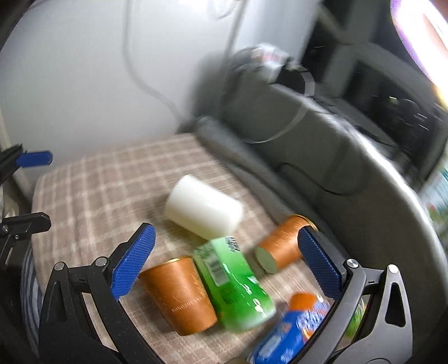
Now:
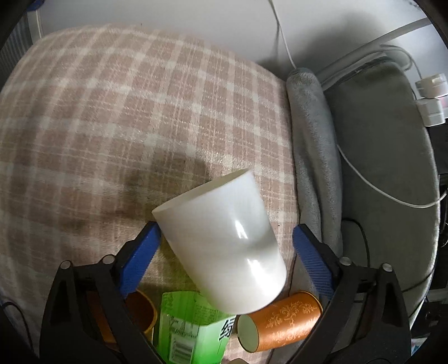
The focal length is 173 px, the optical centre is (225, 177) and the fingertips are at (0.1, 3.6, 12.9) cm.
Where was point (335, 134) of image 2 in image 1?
[237, 135]
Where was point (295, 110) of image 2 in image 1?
[208, 142]
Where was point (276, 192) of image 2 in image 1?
[225, 185]
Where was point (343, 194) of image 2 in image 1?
[266, 159]
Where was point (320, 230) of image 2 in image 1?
[264, 184]
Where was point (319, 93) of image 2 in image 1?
[215, 123]
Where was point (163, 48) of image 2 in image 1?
[124, 156]
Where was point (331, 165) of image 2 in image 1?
[242, 151]
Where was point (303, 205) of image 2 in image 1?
[247, 182]
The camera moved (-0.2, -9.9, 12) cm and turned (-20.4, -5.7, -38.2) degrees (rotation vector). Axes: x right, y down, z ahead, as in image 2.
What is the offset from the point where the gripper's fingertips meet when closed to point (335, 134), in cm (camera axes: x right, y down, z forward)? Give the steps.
Match in image 1: (237, 135)
Lens distortion: too large to triangulate
Estimated depth: about 19.9 cm
Right of the camera: about 15.4 cm
Down from the camera: about -5.9 cm
Offset = (right, down, depth) - fingertips = (15.4, -5.9, 19.9) - (0.1, 3.6, 12.9) = (15.3, -9.5, 7.0) cm
Between the fingers? no
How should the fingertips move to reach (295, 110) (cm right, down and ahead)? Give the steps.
Match in image 1: (208, 142)
Lens distortion: too large to triangulate
Estimated depth: about 21.2 cm
Right of the camera: about 9.7 cm
Down from the camera: about -9.2 cm
Offset = (right, down, depth) - fingertips = (9.7, -9.2, 21.2) - (0.1, 3.6, 12.9) = (9.6, -12.8, 8.3) cm
Between the fingers? no
